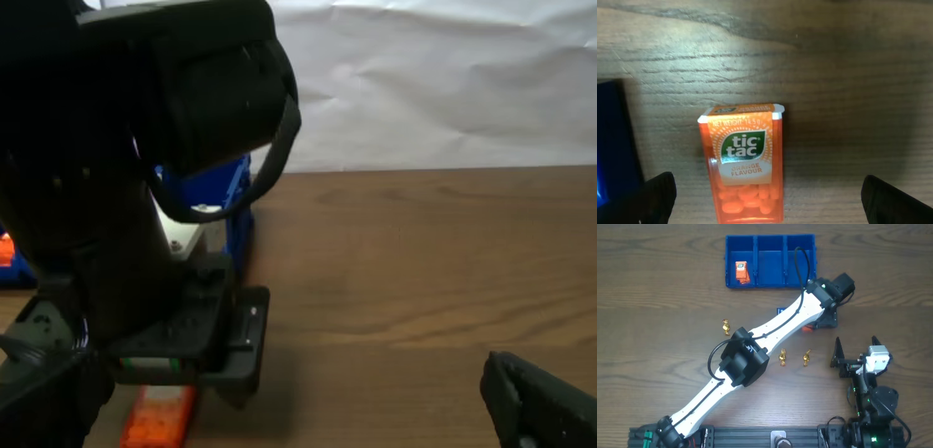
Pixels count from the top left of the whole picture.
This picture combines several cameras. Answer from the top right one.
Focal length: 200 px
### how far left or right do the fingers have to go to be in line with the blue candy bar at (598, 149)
Maybe 0.078 metres left.

